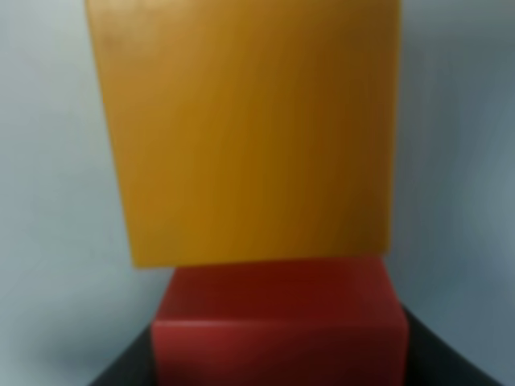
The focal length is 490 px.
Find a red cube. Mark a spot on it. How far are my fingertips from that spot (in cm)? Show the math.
Where the fingertips would meet: at (269, 315), depth: about 12.0 cm
Red cube: at (278, 322), depth: about 8.7 cm
Forward = object depth - fingertip depth = 8.7 - 12.0 = -3.3 cm
Right of the fingertips: about 0.1 cm
Down from the fingertips: about -0.7 cm
Distance = sqrt(forward^2 + right^2 + down^2) = sqrt((-3.3)^2 + 0.1^2 + (-0.7)^2) = 3.4 cm
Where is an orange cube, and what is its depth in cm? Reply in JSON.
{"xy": [249, 129], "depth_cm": 7.2}
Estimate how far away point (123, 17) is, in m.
0.066
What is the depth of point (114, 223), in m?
0.118
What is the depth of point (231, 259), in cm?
7.9
